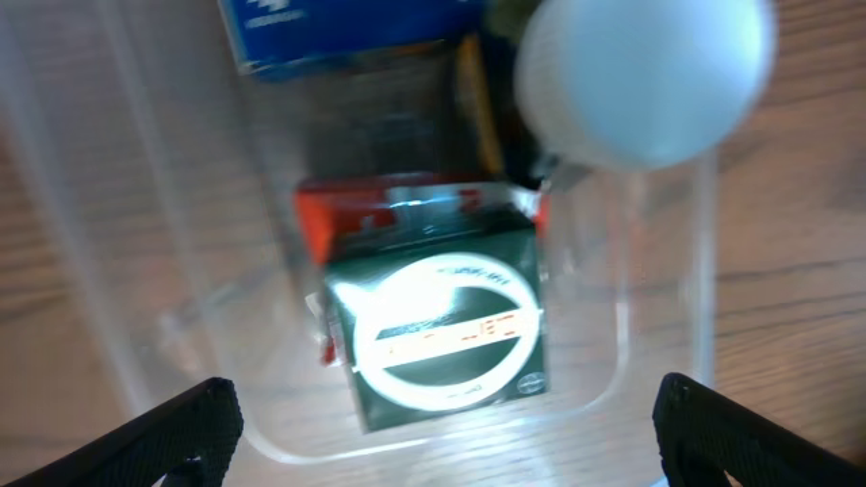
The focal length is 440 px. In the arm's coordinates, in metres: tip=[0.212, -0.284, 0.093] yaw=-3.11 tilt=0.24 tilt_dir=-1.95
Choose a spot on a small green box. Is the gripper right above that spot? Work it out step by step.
Small green box: pixel (435, 302)
Where the gripper would land: (418, 315)
Offset right in the picture ~ 0.005 m
Offset up in the picture ~ 0.005 m
Picture right, in the arm's axes = (cos(yaw), sin(yaw)) = (cos(-3.11), sin(-3.11)) = (-1.000, -0.032)
Picture up, in the arm's axes = (-sin(yaw), cos(yaw)) = (0.032, -1.000)
Move = offset right * picture right + offset up * picture up = 0.005 * (-1.000, -0.032) + 0.005 * (0.032, -1.000) = (-0.005, -0.005) m
Goal = tip + move = (0.212, -0.284) + (-0.005, -0.005) = (0.207, -0.289) m
Distance to move = sqrt((-0.005)**2 + (-0.005)**2) = 0.007 m
Lined up (within 0.02 m)? 0.007 < 0.02, so yes
